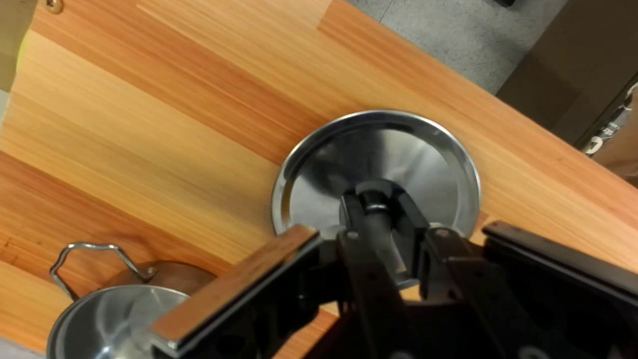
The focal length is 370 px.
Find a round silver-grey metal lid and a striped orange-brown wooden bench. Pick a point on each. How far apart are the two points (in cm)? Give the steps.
Round silver-grey metal lid: at (398, 154), depth ~ 16.6 cm
Striped orange-brown wooden bench: at (164, 119), depth ~ 16.4 cm
Gap across the image ~ 10.7 cm
Depth gap = 16.6 - 16.4 = 0.2 cm
Straight-line distance = sqrt(gap across the image**2 + depth gap**2) = sqrt(10.7**2 + 0.2**2) = 10.7 cm
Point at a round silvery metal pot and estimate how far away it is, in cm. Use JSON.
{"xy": [107, 319], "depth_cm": 16.7}
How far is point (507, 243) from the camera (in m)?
0.117
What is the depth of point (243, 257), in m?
0.187
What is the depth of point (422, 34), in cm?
70.5
